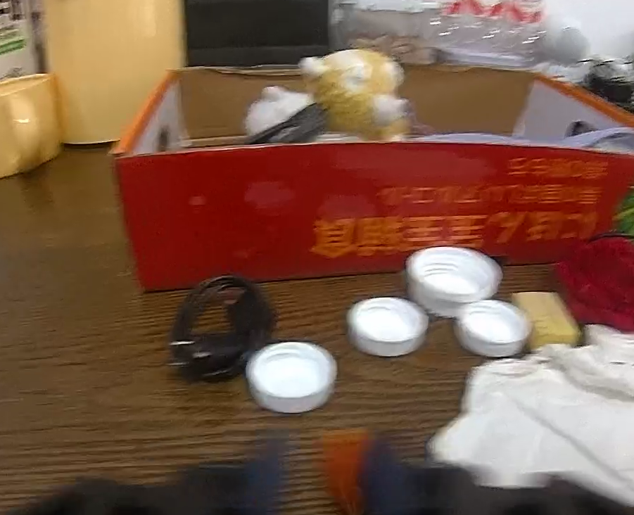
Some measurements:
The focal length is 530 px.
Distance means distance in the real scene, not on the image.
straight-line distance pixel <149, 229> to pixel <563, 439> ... 19 cm
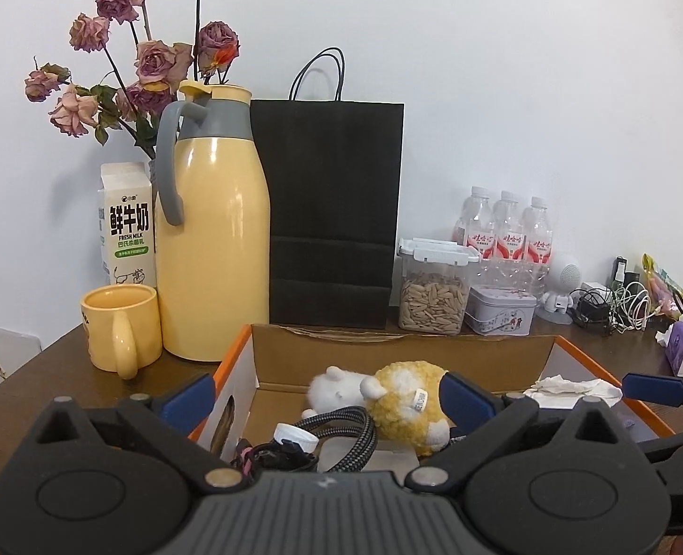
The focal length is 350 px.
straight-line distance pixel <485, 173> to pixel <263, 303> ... 45 cm
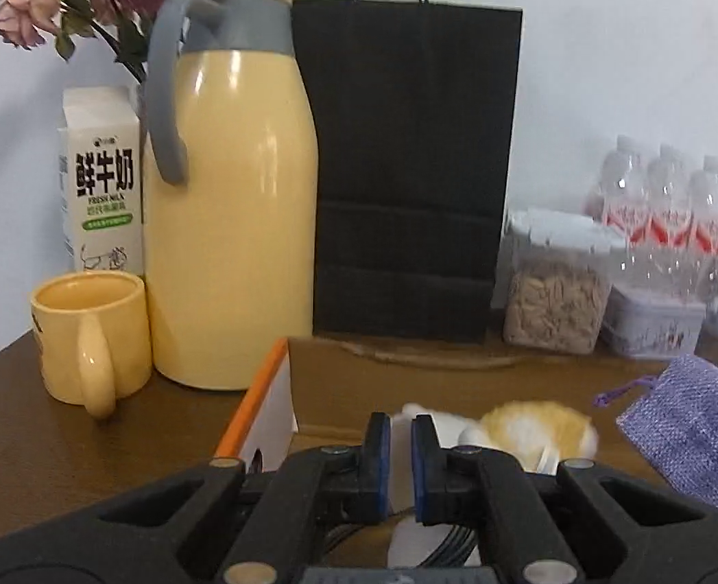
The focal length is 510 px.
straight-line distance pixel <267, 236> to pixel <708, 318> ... 57 cm
